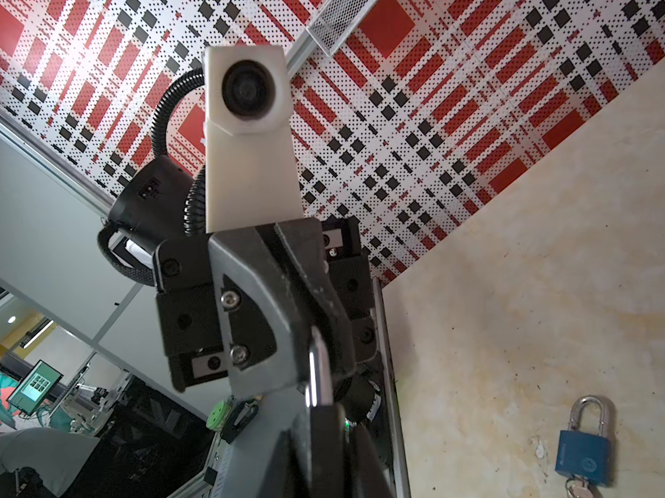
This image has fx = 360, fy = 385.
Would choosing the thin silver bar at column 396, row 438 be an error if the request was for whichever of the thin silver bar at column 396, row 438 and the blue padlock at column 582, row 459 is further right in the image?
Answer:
yes
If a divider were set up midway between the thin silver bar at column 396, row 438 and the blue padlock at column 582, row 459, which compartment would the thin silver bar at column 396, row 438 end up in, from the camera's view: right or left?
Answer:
left
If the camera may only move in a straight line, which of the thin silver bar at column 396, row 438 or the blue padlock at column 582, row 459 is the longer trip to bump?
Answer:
the thin silver bar
